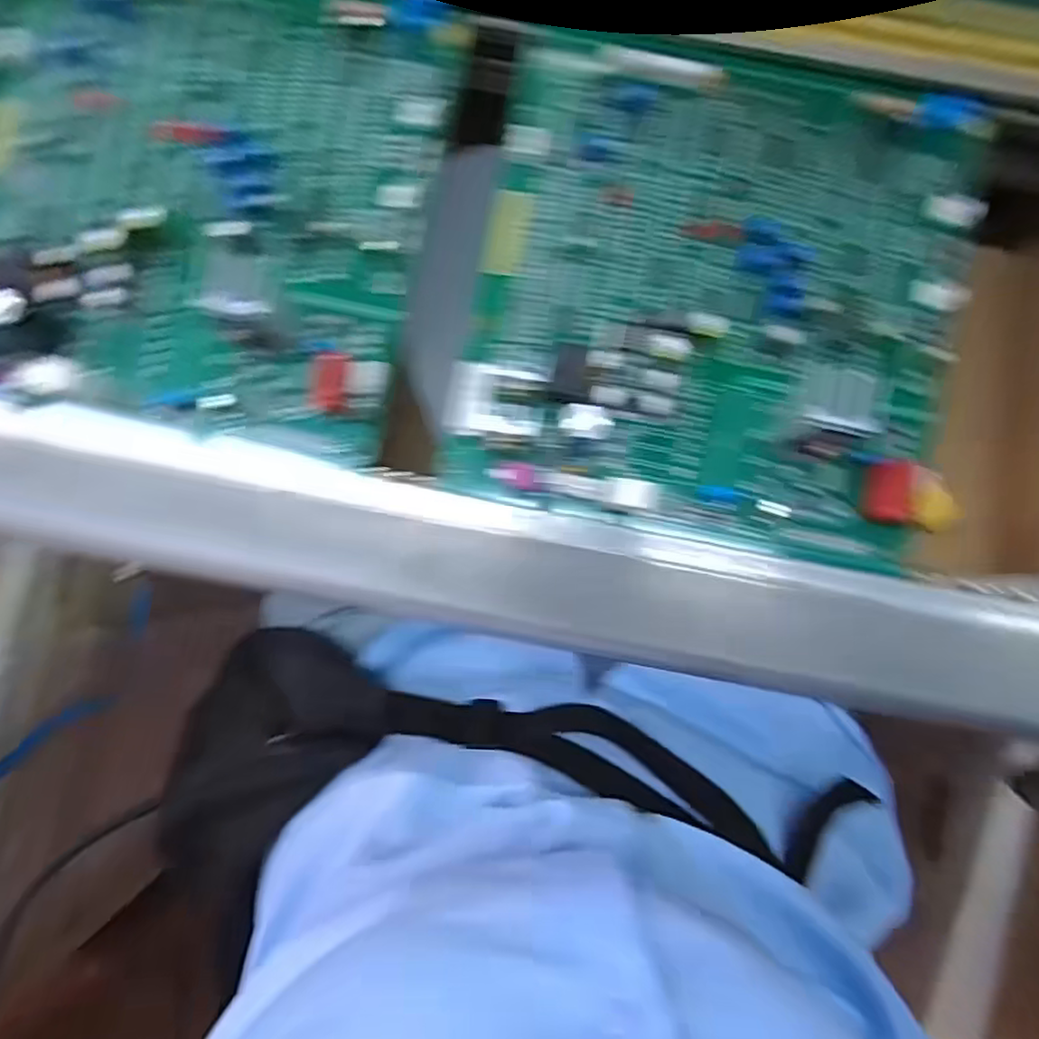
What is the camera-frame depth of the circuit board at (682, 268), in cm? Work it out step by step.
Opposite edges: (759, 55), (665, 526)
Real size parallel to the image plane ~ 17.4 cm
Size in the image = sqrt((759 - 665)**2 + (526 - 55)**2) = 480 px
Focal length ~ 680 px
Distance from the camera = focal length * real size / size in the image = 680 * 17.4 / 480 = 24.6 cm
